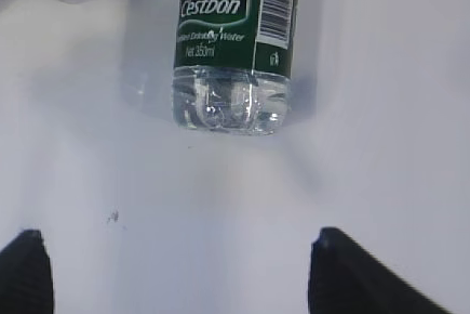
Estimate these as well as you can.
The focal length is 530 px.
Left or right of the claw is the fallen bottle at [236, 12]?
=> right
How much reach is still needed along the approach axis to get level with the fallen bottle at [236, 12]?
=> about 0.156 meters
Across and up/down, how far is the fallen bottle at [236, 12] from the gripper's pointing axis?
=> right by 0.032 meters and up by 0.021 meters
